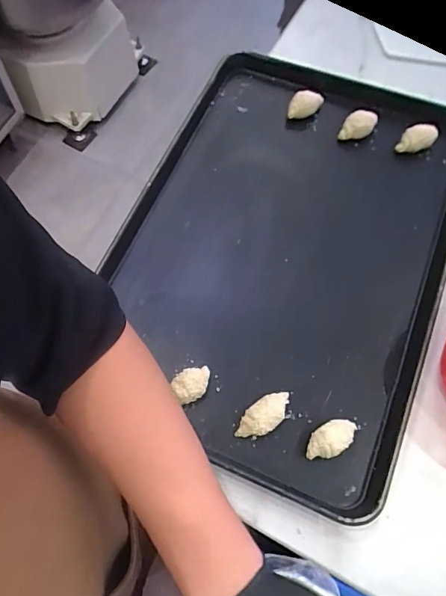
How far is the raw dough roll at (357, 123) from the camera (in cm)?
62.3
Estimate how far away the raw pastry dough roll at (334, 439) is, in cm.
47.9
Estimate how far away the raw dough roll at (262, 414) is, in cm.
49.2
